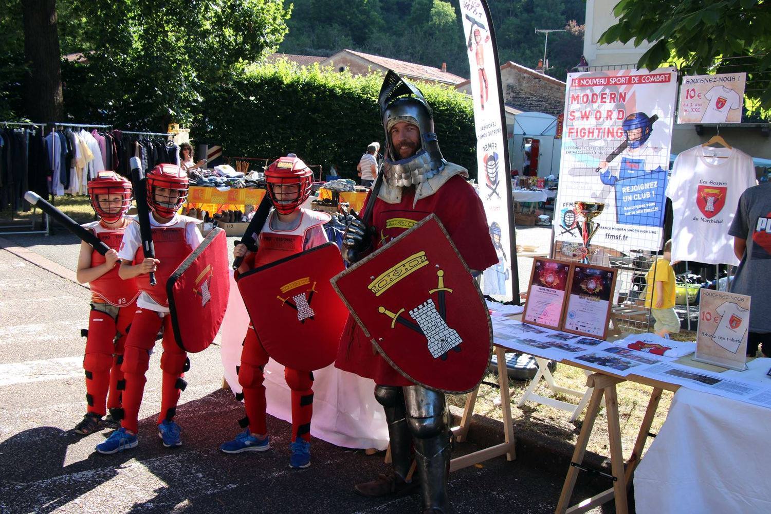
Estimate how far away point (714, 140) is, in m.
5.61
